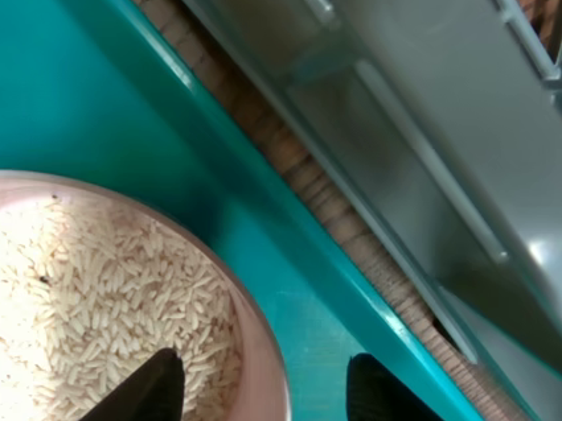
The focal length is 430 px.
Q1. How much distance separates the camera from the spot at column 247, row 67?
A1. Maybe 9.2 cm.

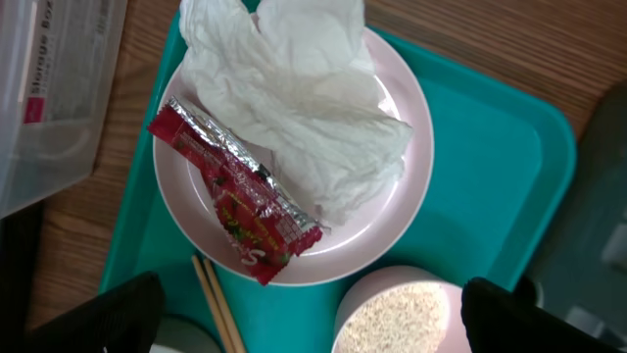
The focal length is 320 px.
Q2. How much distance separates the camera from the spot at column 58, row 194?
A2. Maybe 22.8 cm.

